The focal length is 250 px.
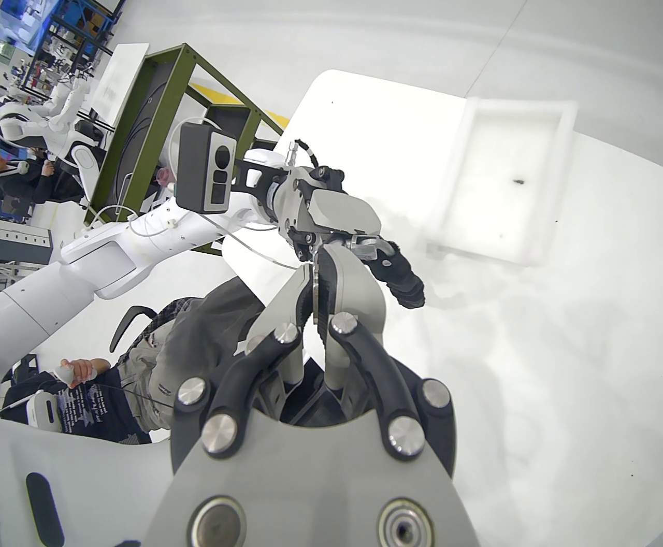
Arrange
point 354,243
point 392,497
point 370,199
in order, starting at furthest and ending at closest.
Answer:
1. point 370,199
2. point 354,243
3. point 392,497

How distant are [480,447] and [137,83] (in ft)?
4.855

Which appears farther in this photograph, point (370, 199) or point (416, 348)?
point (370, 199)

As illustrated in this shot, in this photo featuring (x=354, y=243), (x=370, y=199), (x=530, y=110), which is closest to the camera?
(x=354, y=243)

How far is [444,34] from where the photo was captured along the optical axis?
1117mm

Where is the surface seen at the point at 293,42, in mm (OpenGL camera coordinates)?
(-170, 1531, -1625)

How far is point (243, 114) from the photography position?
104.7 centimetres

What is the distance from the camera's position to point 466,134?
0.399 meters

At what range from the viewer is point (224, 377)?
70 millimetres

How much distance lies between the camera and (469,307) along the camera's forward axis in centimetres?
39.9

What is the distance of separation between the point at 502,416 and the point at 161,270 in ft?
7.373

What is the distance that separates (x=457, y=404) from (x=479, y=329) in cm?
12.6

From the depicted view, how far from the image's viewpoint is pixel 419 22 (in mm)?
1190

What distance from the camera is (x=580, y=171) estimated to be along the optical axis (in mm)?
340

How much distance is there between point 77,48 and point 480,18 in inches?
226.74

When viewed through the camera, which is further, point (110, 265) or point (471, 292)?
point (471, 292)

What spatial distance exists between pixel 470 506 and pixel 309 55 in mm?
2120

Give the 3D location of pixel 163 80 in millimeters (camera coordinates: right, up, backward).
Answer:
(-562, 671, -855)

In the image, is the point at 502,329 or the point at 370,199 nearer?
the point at 502,329

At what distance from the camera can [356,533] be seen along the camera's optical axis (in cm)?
4.3

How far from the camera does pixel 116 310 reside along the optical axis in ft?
7.311

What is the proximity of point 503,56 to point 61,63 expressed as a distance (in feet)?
19.030

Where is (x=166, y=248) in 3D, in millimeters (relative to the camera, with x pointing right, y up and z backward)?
(-225, 23, -362)
